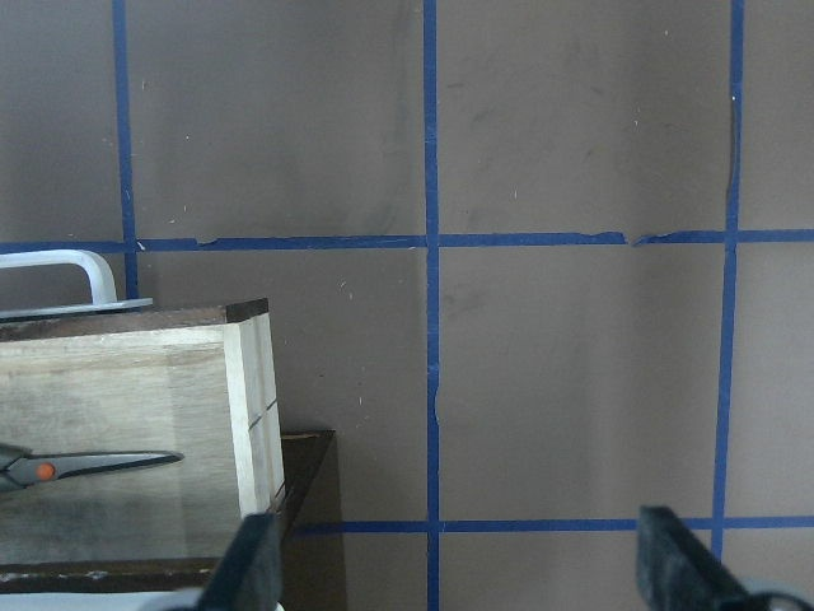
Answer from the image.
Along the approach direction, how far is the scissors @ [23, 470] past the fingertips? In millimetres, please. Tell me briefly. Measured along the approach axis, the fingertips are short of the scissors @ [23, 470] by 187 mm.
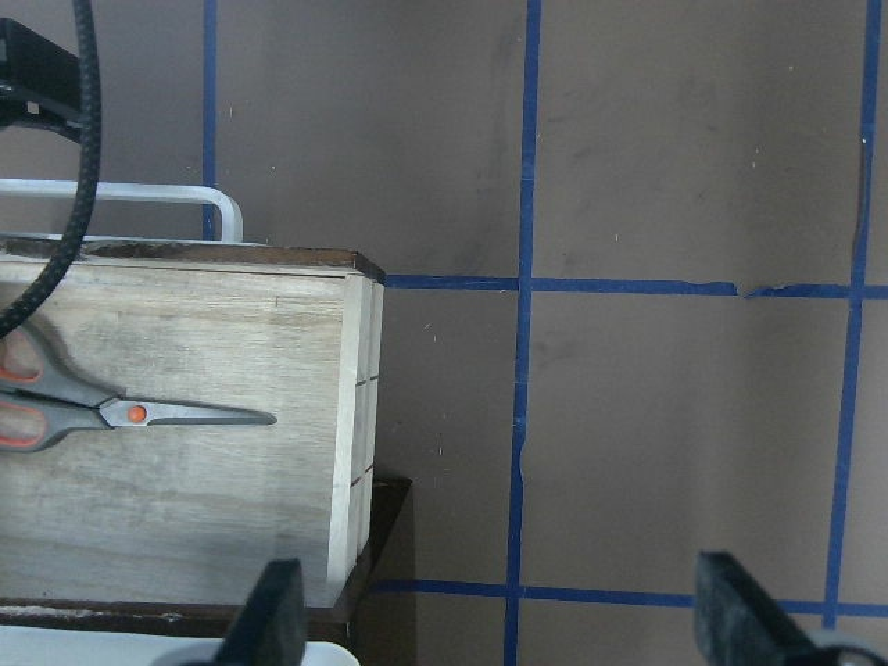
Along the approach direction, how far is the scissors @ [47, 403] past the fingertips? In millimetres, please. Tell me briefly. Measured along the approach axis, the fingertips are short of the scissors @ [47, 403] by 219 mm.
